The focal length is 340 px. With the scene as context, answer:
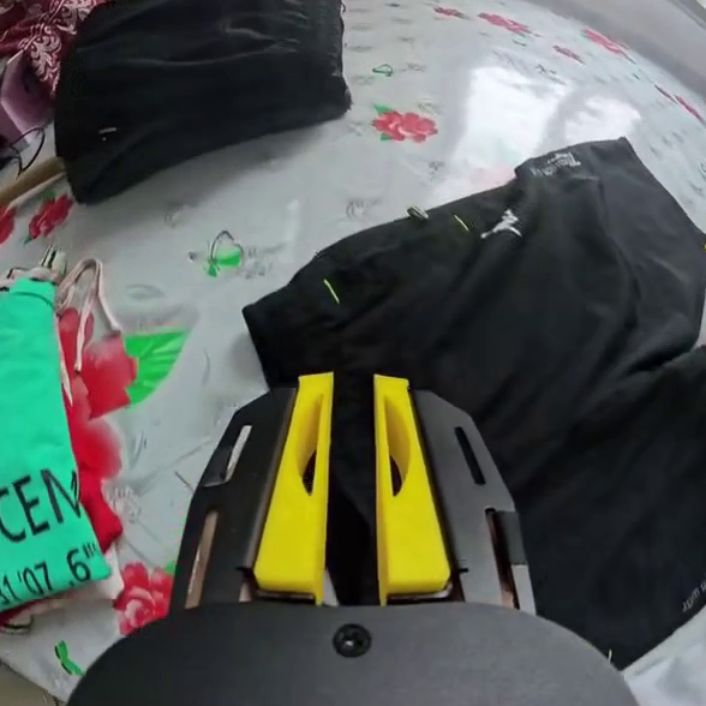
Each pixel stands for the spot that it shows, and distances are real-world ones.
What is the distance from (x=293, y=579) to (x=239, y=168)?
0.355 metres

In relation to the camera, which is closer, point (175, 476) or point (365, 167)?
point (175, 476)

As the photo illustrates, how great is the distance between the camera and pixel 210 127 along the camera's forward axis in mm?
280

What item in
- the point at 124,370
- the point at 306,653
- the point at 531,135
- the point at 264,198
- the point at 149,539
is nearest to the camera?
the point at 306,653

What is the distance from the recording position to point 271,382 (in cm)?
23.2

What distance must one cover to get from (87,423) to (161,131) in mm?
275

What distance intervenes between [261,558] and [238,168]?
35.0 cm

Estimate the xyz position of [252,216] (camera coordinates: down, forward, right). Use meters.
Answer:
(-0.123, 0.283, -0.090)

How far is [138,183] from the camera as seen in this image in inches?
11.84

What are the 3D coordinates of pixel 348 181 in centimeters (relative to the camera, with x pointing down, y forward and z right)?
(-16.3, 30.1, -0.5)

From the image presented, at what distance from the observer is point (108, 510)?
0.186 m

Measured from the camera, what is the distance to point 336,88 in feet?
0.962

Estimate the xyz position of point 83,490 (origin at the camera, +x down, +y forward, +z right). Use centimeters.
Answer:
(9.0, 17.5, -18.7)

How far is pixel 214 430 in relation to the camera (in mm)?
219

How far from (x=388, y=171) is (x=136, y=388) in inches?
11.75

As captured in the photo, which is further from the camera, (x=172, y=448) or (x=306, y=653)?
(x=172, y=448)

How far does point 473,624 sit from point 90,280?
36.1 cm

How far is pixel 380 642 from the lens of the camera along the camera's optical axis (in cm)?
4.2

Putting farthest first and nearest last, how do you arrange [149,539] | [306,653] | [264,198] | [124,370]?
[264,198], [124,370], [149,539], [306,653]

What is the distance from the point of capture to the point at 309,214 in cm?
28.5

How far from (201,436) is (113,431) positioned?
0.250 feet

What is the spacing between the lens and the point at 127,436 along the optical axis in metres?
0.214
